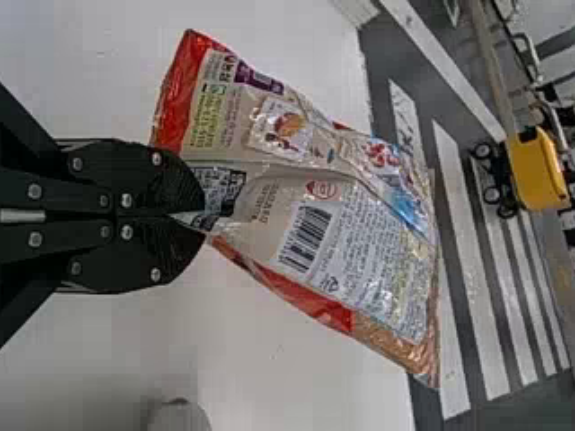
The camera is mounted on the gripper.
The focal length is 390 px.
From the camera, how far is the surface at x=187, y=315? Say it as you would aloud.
twenty-nine centimetres
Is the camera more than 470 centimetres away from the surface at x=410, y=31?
nope
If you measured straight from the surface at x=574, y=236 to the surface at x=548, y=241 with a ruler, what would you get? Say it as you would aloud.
two hundred sixteen centimetres
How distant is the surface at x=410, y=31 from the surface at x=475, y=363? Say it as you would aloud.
two hundred ninety-four centimetres
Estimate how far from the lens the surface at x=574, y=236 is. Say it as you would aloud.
seven hundred thirty centimetres
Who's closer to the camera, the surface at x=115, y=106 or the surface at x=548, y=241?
the surface at x=115, y=106
